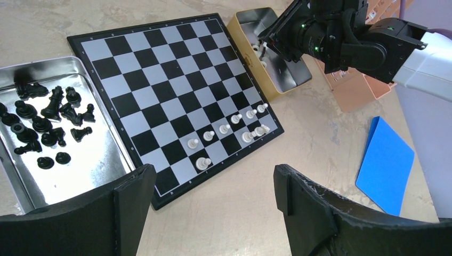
Question: Along the direction of approach, how far does the black chessmen at 79,133 lie ahead of the tips, in cm? Leave out the unit.
Answer: 12.3

Question: How far past the fingertips, in the pointing direction, is the chessboard at 176,85, in cm? Leave out the unit.
Answer: 23.3

Question: Which way is the metal tray at 42,186 from the gripper, left or right?
Answer: left

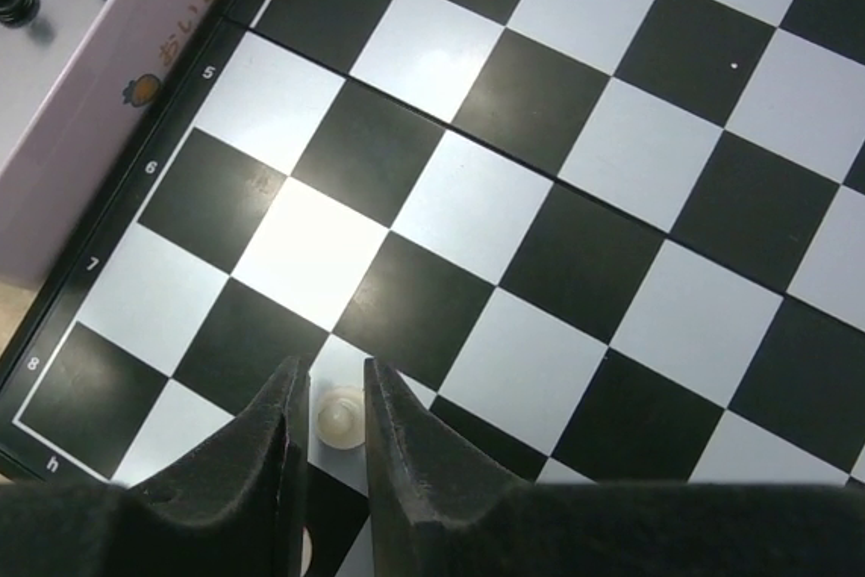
Question: Along the direction of approach, how far does the chessboard at 546,164 lie ahead of the tips, in cm? Leave out the unit.
Answer: 5.4

Question: Which way is the chessboard at 546,164 from the gripper, left or right?
Answer: right

